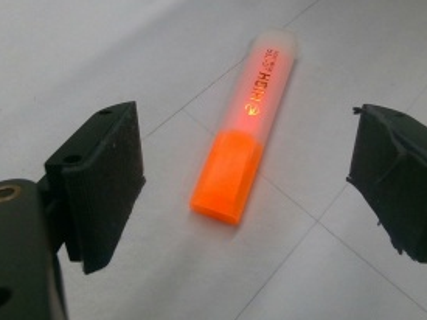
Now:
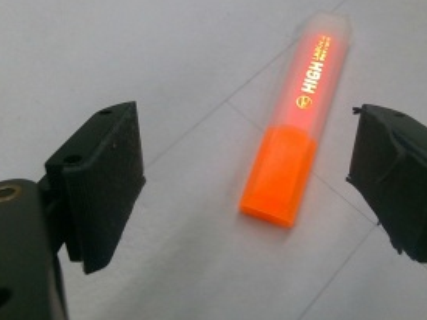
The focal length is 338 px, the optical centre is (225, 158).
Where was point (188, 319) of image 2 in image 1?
[139, 311]
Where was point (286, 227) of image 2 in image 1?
[234, 224]
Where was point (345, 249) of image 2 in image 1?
[288, 243]
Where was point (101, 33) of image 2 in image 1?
[65, 45]
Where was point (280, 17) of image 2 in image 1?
[235, 33]
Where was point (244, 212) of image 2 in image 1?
[195, 210]
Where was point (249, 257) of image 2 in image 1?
[199, 252]
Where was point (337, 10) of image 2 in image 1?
[288, 27]
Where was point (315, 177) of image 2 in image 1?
[263, 178]
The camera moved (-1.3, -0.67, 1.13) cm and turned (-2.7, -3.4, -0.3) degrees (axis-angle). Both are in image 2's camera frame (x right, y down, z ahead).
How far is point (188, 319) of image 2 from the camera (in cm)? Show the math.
Match in image 1: (139, 311)
Lens distortion: small
Corrected for the turn = (139, 311) rotated by (2.7, 3.4, 0.3) degrees = (161, 290)
Parallax in y = 290 - 319 = -29 px
Pixels from centre = 290 - 158 = 132 px
Depth = (focal length · move down - pixels from centre · move ahead) / parallax = (338 · (-0.67) - 132 · 1.13) / (-29) = (-226.46 - 149.16) / (-29) = -375.62 / (-29) = 13.0 cm
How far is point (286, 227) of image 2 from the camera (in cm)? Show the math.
Match in image 1: (234, 224)
Lens distortion: small
Corrected for the turn = (234, 224) rotated by (2.7, 3.4, 0.3) degrees = (254, 208)
Parallax in x = 254 - 286 = -32 px
Pixels from centre = 254 - 225 = 29 px
Depth = (focal length · move right - pixels from centre · move ahead) / parallax = (338 · (-1.3) - 29 · 1.13) / (-32) = (-439.4 - 32.77) / (-32) = -472.17 / (-32) = 14.8 cm
